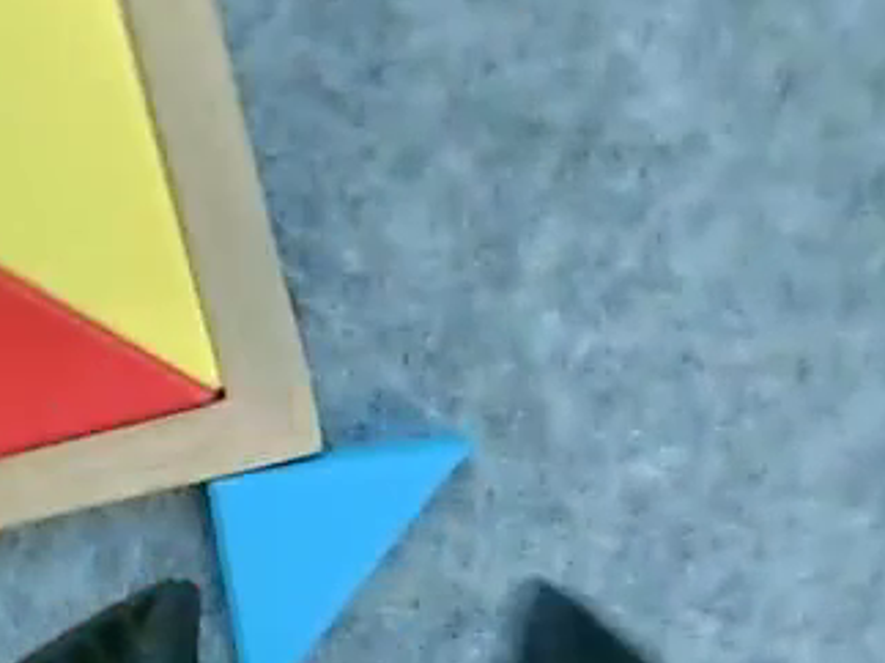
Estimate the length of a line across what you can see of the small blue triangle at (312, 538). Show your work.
Real size ≈ 2.1 cm
Opposite edges: (237, 478), (365, 580)
Size in the image = sqrt((365 - 237)^2 + (580 - 478)^2) = 164 px
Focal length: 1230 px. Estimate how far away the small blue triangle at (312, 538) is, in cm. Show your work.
Distance = focal length * real size / size in the image = 1230 * 2.1 / 164 = 15.8 cm
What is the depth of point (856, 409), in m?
0.16
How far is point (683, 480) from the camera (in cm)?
16.3
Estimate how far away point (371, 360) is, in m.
0.16
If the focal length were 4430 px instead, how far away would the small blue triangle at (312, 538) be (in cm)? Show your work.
Distance = focal length * real size / size in the image = 4430 * 2.1 / 164 = 56.7 cm
